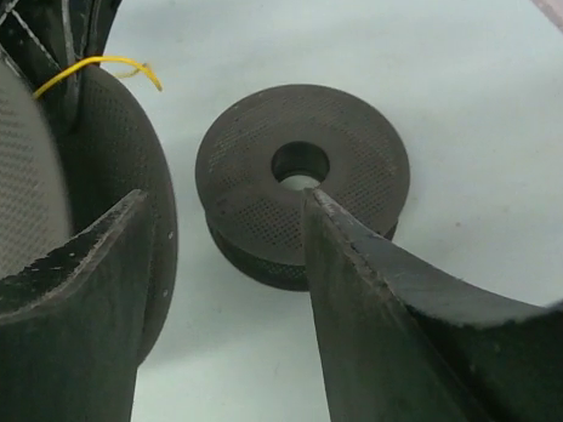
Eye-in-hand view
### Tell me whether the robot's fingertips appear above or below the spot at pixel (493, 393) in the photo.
Above.

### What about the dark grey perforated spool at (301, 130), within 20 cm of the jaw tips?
No.

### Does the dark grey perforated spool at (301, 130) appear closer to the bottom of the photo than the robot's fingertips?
No.

